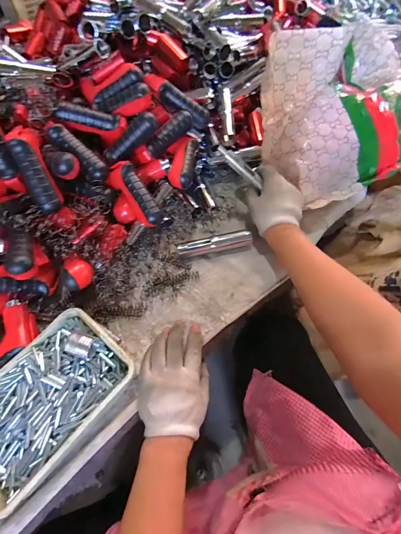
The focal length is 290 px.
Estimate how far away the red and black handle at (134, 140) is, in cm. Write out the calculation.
Edge pixels: (153, 115), (109, 164)
Physical size ~ 10.8 cm
Size in the image = sqrt((153 - 109)**2 + (164 - 115)**2) = 66 px
Distance from the camera = focal length * physical size / size in the image = 290 * 10.8 / 66 = 47.5 cm
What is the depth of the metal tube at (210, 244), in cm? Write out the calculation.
Edge pixels: (176, 252), (252, 236)
Physical size ~ 13.2 cm
Size in the image = sqrt((252 - 176)**2 + (252 - 236)**2) = 78 px
Distance from the camera = focal length * physical size / size in the image = 290 * 13.2 / 78 = 49.1 cm
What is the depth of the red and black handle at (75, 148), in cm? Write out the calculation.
Edge pixels: (49, 124), (105, 180)
Physical size ~ 12.5 cm
Size in the image = sqrt((105 - 49)**2 + (180 - 124)**2) = 79 px
Distance from the camera = focal length * physical size / size in the image = 290 * 12.5 / 79 = 45.9 cm
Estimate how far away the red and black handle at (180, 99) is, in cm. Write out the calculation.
Edge pixels: (144, 77), (208, 125)
Physical size ~ 14.4 cm
Size in the image = sqrt((208 - 144)**2 + (125 - 77)**2) = 80 px
Distance from the camera = focal length * physical size / size in the image = 290 * 14.4 / 80 = 52.2 cm
